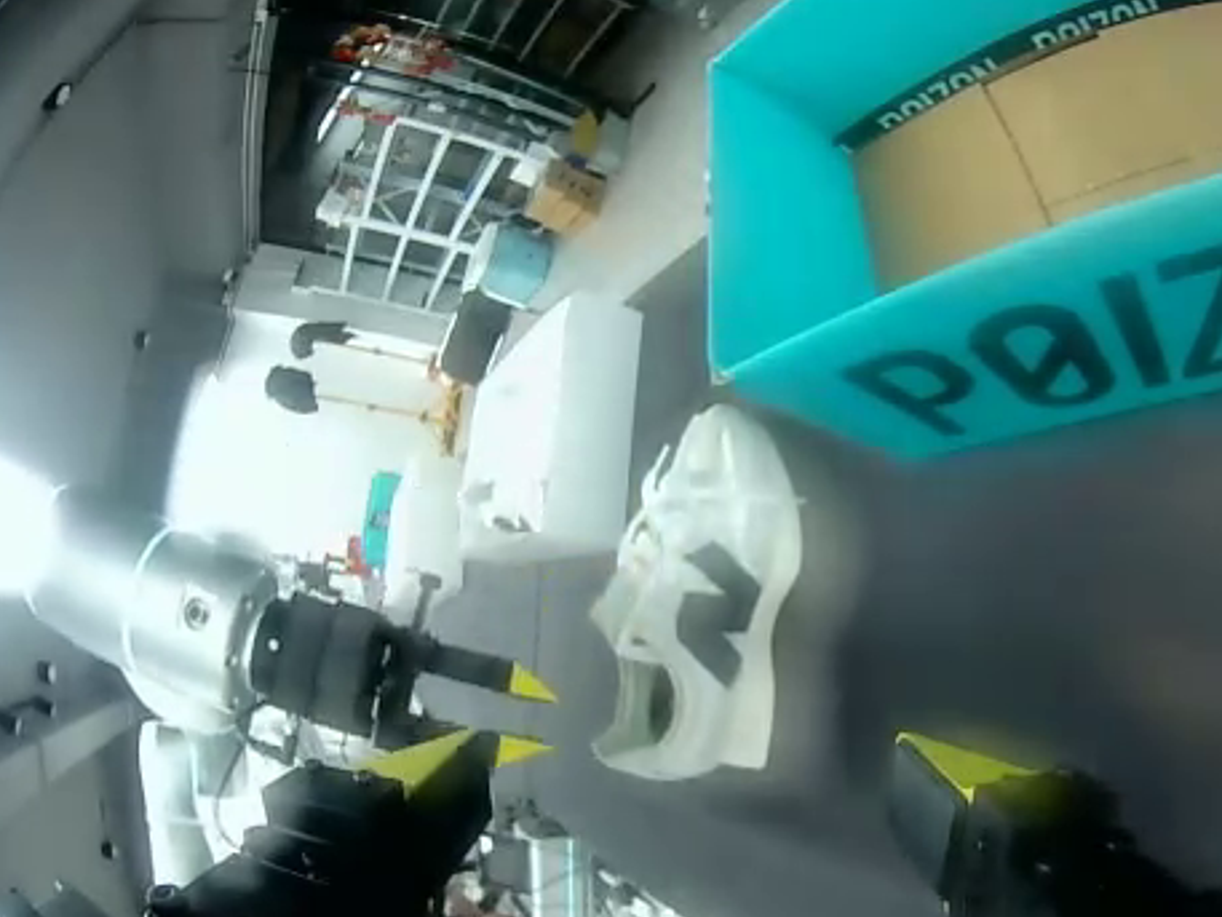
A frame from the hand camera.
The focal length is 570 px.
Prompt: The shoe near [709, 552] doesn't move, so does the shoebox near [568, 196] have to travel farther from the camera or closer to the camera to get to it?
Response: closer

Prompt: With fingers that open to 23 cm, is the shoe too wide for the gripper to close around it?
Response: no

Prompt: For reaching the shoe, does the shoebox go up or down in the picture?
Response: down

